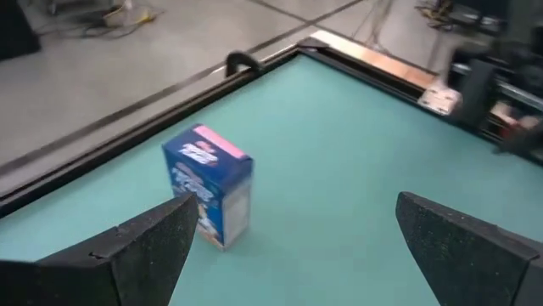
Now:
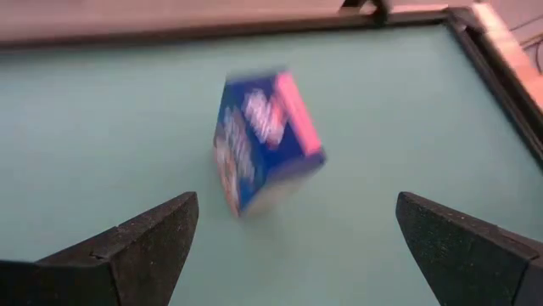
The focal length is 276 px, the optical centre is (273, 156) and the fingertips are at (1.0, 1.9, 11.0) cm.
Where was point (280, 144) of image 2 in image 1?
[217, 160]
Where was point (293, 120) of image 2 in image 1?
[217, 144]
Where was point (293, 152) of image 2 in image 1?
[230, 162]
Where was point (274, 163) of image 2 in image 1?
[221, 176]
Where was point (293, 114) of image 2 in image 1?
[216, 142]
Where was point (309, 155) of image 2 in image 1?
[241, 159]
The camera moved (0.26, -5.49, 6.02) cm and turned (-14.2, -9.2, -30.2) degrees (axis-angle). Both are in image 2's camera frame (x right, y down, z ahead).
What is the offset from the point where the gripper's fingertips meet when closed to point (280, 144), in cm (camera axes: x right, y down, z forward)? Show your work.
Same point in image 1: (217, 160)
Lens distortion: small
Corrected for the turn = (217, 160) rotated by (14.2, 9.2, 30.2) degrees = (283, 76)
Parallax in y = 76 - 144 = -68 px
Pixels from centre = 76 - 156 = -80 px
Depth = (focal length * move down - pixels from centre * move ahead) / parallax = (276 * (-5.49) - (-80) * 6.02) / (-68) = (-1515.24 - (-481.6)) / (-68) = -1033.64 / (-68) = 15.2 cm
Right of the camera = (x - centre x) * depth / focal length = (280 - 273) * 15.2 / 276 = 0.4 cm
Down from the camera = (y - centre y) * depth / focal length = (144 - 156) * 15.2 / 276 = -0.7 cm
From the fingertips = (right, down, depth) - fingertips = (0.4, -0.7, 15.2) - (1.0, 1.9, 11.0) = (-0.6, -2.6, 4.2) cm
Between the fingers? no
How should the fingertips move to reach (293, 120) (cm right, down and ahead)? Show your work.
Same point in image 1: (217, 144)
Lens distortion: small
Corrected for the turn = (217, 144) rotated by (14.2, 9.2, 30.2) degrees = (291, 61)
Parallax in y = 61 - 120 = -59 px
Pixels from centre = 61 - 156 = -95 px
Depth = (focal length * move down - pixels from centre * move ahead) / parallax = (276 * (-5.49) - (-95) * 6.02) / (-59) = (-1515.24 - (-571.9)) / (-59) = -943.34 / (-59) = 16.0 cm
Right of the camera = (x - centre x) * depth / focal length = (293 - 273) * 16.0 / 276 = 1.2 cm
Down from the camera = (y - centre y) * depth / focal length = (120 - 156) * 16.0 / 276 = -2.1 cm
From the fingertips = (right, down, depth) - fingertips = (1.2, -2.1, 16.0) - (1.0, 1.9, 11.0) = (0.2, -4.0, 5.0) cm
Between the fingers? no
